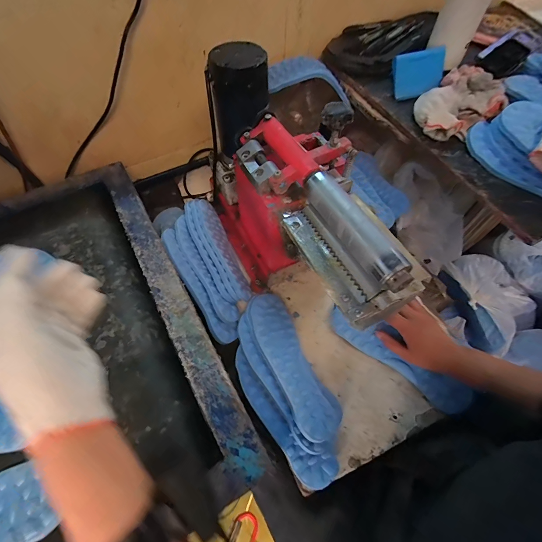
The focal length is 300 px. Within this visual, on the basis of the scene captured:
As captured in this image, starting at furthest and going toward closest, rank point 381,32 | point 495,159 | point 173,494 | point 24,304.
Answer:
point 381,32
point 495,159
point 173,494
point 24,304

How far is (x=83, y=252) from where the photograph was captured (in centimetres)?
48.4

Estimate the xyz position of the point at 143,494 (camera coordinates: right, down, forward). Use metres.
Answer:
(-0.105, 0.183, 0.249)

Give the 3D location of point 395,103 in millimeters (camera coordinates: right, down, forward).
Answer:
(237, -319, 576)

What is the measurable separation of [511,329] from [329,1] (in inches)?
34.50

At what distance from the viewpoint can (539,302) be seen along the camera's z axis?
106.4 centimetres

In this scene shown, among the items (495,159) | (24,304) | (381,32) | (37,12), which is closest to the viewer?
(24,304)

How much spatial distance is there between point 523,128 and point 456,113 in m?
0.108

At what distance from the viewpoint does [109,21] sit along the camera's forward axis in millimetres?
450

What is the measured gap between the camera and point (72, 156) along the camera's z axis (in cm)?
56.1

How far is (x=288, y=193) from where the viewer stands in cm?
42.2

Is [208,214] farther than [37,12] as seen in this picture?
Yes

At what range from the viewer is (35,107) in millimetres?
472

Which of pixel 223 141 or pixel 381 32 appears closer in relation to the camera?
pixel 223 141

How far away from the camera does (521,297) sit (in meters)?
1.035

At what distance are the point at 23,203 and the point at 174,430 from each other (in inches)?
18.64

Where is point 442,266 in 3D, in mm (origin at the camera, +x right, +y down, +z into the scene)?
(452, -12, 797)

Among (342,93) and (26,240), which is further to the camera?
(342,93)

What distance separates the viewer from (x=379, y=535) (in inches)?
14.49

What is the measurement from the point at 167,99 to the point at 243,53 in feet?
0.641

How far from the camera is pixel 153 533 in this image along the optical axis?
9.10 inches

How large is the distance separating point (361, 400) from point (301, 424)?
11.9 cm

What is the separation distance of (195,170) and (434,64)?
0.528 metres
